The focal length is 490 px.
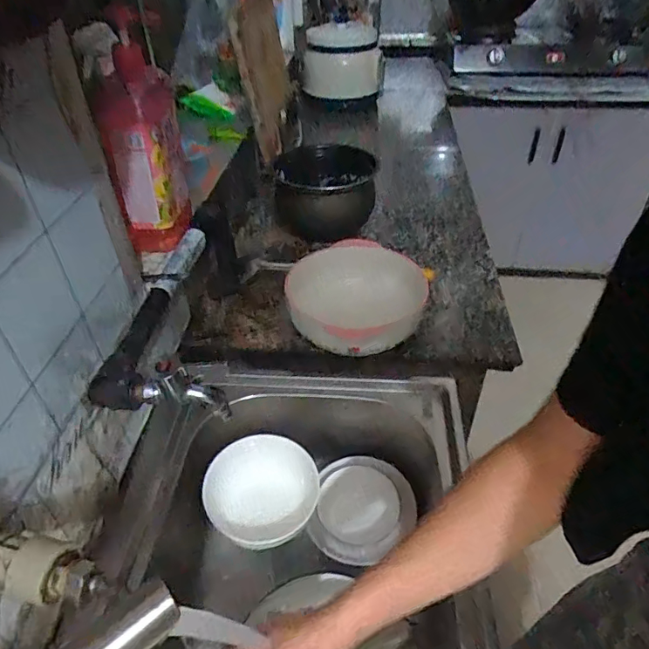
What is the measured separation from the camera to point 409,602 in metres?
0.390

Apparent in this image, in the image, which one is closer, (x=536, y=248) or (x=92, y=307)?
(x=92, y=307)

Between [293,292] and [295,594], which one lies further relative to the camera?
[293,292]

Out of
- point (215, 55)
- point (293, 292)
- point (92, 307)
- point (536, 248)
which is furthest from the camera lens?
point (536, 248)

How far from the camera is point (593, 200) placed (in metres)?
1.823

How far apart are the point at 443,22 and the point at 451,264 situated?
173.1 centimetres

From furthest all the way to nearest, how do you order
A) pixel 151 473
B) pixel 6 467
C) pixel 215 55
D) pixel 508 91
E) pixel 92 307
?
pixel 508 91 → pixel 215 55 → pixel 151 473 → pixel 92 307 → pixel 6 467

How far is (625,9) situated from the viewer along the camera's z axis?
172.5 centimetres

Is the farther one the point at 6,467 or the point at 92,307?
the point at 92,307

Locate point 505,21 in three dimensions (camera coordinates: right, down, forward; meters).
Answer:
(0.652, -1.092, 1.766)

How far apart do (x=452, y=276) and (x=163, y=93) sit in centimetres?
52.6

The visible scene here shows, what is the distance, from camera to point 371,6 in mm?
1854

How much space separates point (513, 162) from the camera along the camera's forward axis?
69.03 inches

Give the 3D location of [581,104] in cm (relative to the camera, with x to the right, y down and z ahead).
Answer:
(89.9, -77.1, 171.5)

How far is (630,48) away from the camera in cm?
171.2

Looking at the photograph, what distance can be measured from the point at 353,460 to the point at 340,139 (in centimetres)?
123.9

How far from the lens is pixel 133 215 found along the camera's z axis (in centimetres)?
67.2

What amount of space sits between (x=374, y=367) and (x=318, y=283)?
153 millimetres

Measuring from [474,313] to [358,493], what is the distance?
12.57 inches

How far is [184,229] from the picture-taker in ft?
2.275

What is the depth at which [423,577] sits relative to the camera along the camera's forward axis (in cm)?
38.3

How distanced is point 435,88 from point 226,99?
3.745ft

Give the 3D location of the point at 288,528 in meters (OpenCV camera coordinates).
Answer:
(-0.045, 0.250, 0.603)
